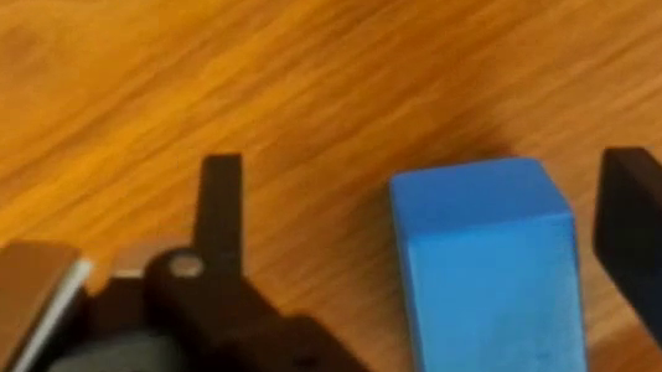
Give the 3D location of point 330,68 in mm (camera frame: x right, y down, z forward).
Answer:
(0, -25, 194)

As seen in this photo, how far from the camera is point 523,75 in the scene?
0.638ft

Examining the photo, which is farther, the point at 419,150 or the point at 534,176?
the point at 419,150

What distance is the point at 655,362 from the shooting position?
0.719 ft

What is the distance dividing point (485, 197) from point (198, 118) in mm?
65

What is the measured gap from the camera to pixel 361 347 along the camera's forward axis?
0.218m

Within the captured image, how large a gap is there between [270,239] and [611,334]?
0.081 m

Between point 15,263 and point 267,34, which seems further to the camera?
point 267,34

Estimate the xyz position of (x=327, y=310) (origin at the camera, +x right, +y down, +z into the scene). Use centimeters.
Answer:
(-0.1, 2.9, 21.5)

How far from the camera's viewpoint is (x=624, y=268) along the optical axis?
0.163 m

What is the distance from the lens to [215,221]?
136mm

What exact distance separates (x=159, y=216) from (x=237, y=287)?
93 mm

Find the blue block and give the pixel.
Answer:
(495, 304)

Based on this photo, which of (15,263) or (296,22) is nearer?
(15,263)

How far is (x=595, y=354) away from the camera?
0.718 ft

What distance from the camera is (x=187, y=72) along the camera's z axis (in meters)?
0.194

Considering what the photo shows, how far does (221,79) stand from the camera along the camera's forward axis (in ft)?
0.639

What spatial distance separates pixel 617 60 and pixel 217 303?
0.383 feet
